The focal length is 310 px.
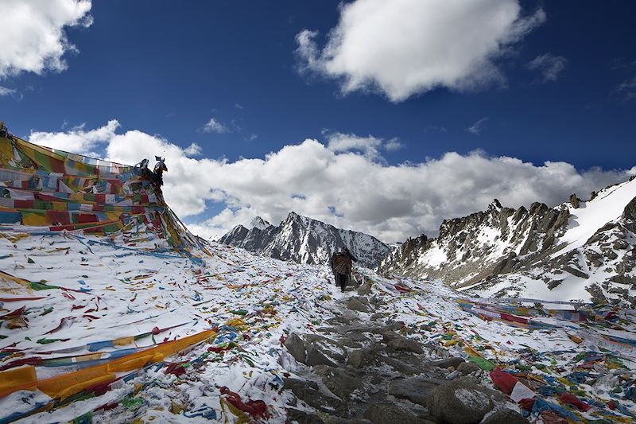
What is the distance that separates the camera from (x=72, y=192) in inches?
626

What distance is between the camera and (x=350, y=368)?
7566mm

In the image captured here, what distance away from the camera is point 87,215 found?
48.6ft

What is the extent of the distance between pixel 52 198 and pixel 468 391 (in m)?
17.8

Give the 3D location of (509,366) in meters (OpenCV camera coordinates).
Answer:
(4.58, 3.70, 7.53)

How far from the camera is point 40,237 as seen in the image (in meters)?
12.0

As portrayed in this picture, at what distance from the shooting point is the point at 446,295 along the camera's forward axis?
18.7m

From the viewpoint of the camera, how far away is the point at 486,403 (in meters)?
5.30

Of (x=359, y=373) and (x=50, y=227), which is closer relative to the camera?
(x=359, y=373)

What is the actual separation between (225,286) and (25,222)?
821cm

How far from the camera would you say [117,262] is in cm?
1266

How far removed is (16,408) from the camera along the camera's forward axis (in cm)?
396

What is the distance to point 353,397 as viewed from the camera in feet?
19.8

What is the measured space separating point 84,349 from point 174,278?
752 centimetres

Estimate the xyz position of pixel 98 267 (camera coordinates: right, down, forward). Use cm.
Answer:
(-795, 202, 1141)

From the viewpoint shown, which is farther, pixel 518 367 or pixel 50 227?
pixel 50 227

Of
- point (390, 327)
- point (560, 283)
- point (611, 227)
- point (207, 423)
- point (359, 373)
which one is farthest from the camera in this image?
point (611, 227)

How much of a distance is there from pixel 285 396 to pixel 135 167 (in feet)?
60.4

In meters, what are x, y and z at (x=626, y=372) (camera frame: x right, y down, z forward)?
(6.25, 3.25, 6.36)

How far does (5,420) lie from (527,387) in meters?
8.10

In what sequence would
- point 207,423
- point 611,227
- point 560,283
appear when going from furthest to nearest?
point 611,227, point 560,283, point 207,423

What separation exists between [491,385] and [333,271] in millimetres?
11653

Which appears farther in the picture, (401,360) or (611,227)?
(611,227)
